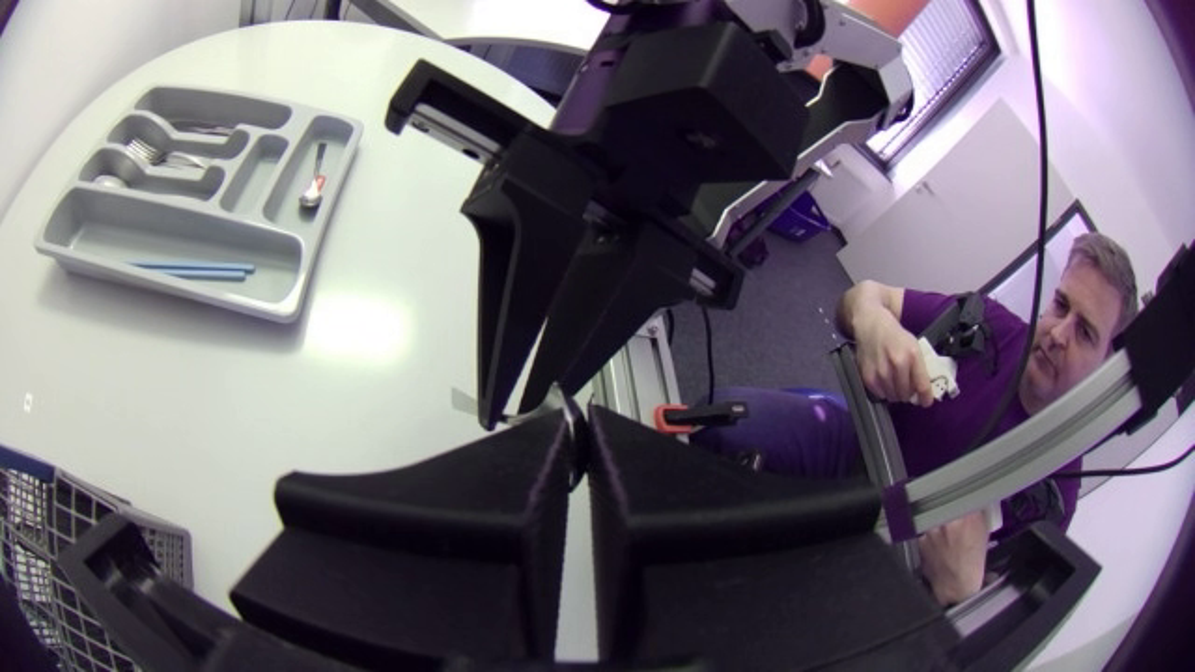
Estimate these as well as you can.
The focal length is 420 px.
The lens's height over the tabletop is 0.350 metres.
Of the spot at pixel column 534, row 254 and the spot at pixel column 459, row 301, the spot at pixel column 534, row 254 is higher.
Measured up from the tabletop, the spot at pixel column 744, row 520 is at 0.319 metres.
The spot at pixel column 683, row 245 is 0.266 metres above the tabletop.
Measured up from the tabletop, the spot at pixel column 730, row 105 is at 0.327 metres.
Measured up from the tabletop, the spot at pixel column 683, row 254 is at 0.265 metres.
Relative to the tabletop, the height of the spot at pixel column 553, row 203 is 0.275 metres.
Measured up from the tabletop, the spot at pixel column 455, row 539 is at 0.305 metres.
